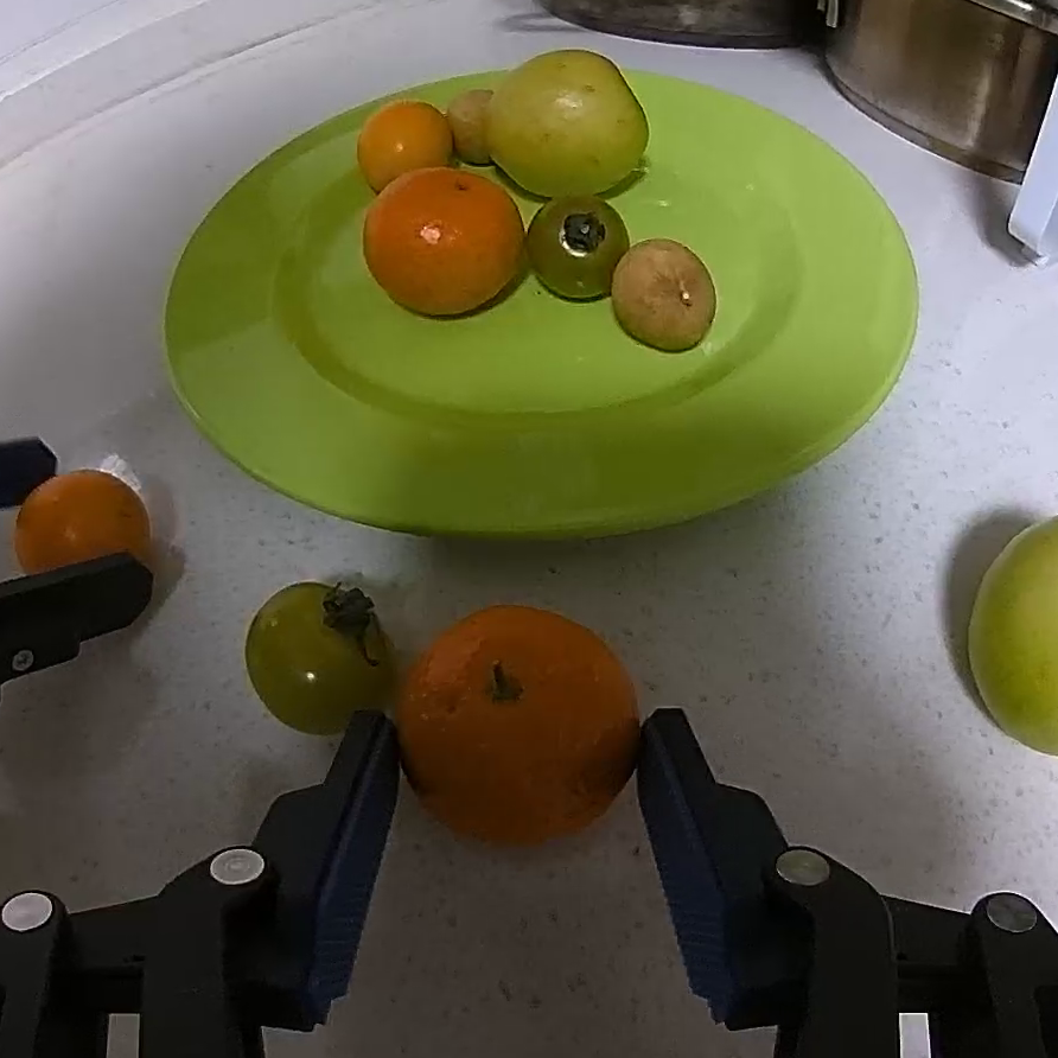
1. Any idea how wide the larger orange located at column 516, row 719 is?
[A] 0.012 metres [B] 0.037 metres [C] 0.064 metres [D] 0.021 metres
B
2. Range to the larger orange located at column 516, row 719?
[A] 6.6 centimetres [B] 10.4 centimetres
B
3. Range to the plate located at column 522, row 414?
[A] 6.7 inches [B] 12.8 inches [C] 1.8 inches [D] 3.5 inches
A
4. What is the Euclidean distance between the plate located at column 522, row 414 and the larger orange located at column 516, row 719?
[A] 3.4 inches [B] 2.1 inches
A
